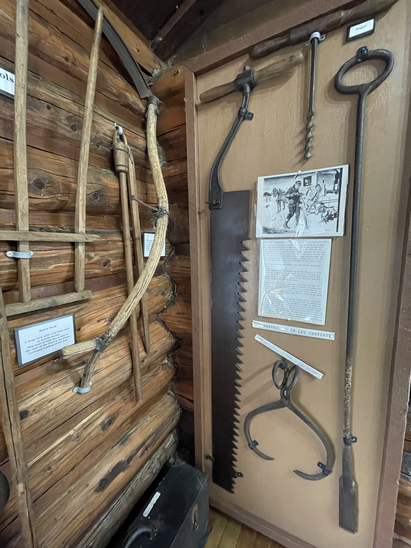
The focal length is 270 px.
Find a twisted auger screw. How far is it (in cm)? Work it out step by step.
Position in the image: (310, 112)
Edge pixels: (306, 159), (316, 32)
Size in the image = √((316 − 306)² + (159 − 32)²) = 127 px
True size ≈ 38.0 cm
Distance = focal length × true size ÷ size in the image = 270 × 38.0 ÷ 127 = 80.8 cm
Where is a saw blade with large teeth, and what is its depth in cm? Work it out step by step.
Position in the image: (227, 330)
Edge pixels: (223, 488), (229, 192)
Size in the image = √((229 − 223)² + (488 − 192)²) = 296 px
True size ≈ 110.9 cm
Distance = focal length × true size ÷ size in the image = 270 × 110.9 ÷ 296 = 101.2 cm
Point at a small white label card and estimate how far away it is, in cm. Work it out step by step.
Position in the image: (294, 330)
Edge pixels: (252, 324), (334, 337)
Size in the image = √((334 − 252)² + (337 − 324)²) = 83 px
True size ≈ 27.3 cm
Distance = focal length × true size ÷ size in the image = 270 × 27.3 ÷ 83 = 88.8 cm
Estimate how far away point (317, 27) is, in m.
0.755
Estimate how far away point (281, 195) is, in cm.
86.5
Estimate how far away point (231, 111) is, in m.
0.918
